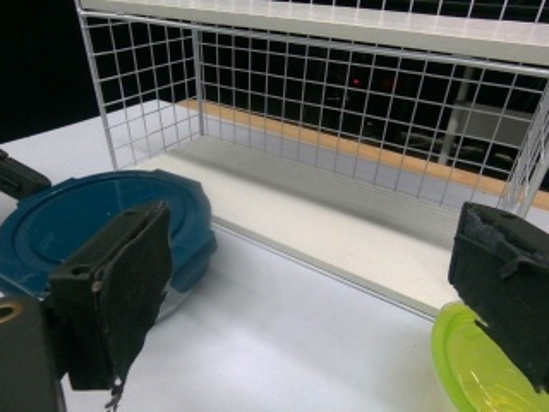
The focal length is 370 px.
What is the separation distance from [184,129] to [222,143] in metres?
0.106

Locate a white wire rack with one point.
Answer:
(357,110)

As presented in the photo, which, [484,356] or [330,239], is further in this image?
[330,239]

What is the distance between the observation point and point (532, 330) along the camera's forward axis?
0.237 feet

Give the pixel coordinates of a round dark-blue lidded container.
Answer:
[91, 224]

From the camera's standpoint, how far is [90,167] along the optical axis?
1.588 feet

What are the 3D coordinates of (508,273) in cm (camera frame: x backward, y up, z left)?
(-7.7, -1.4, -4.8)

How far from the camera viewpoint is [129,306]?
0.245ft

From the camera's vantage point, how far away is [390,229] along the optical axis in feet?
1.191

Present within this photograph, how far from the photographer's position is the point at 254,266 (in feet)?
1.096

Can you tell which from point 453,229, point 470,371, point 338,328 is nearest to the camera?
point 470,371

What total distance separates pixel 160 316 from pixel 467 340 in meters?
0.206

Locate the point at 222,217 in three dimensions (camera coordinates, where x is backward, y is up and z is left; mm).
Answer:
(-375, -11, 53)

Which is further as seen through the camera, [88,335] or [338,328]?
[338,328]

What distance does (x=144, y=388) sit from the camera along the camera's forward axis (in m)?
0.233

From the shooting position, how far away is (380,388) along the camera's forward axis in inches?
9.41

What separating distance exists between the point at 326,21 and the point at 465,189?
1.044ft

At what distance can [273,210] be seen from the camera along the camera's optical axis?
387mm

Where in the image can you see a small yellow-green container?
[503, 368]

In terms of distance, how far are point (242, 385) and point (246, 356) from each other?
0.022 m
